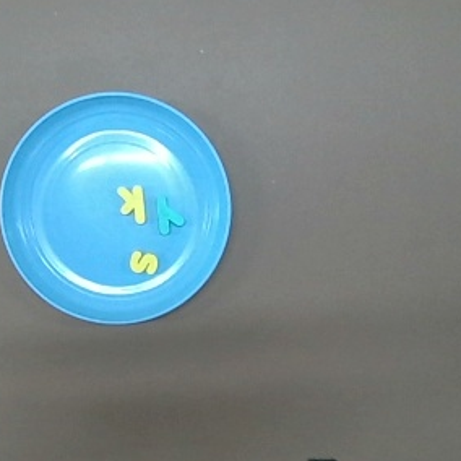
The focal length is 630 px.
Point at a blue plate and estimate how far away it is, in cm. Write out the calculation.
Pixel: (116, 211)
Opposite edges: (63, 104), (166, 311)
Size in pixels = √((166 - 63)² + (311 - 104)²) = 231 px
Actual size ≈ 19.7 cm
Depth = focal length × actual size / size in pixels = 630 × 19.7 / 231 = 53.7 cm
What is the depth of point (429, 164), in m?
0.551
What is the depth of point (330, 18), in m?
0.544
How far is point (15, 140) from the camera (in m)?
0.557
